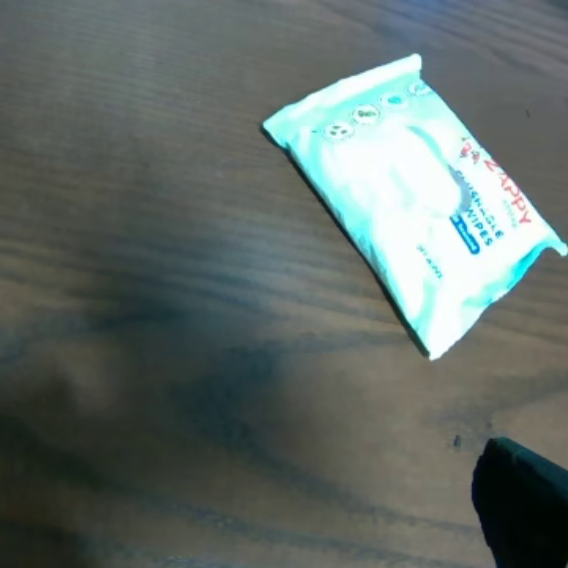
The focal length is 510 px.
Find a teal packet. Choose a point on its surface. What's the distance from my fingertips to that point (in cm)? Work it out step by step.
Where the fingertips would meet: at (219, 466), depth ≈ 9.5 cm
Teal packet: at (450, 234), depth ≈ 20.3 cm
Forward = object depth − fingertip depth = 20.3 − 9.5 = 10.8 cm
Right of the fingertips ≈ 9.1 cm
Down from the fingertips ≈ -5.4 cm
Distance = √(forward² + right² + down²) = √(10.8² + 9.1² + (-5.4)²) = 15.1 cm
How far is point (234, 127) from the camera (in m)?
0.241
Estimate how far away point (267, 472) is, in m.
0.185
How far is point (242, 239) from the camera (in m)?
0.219
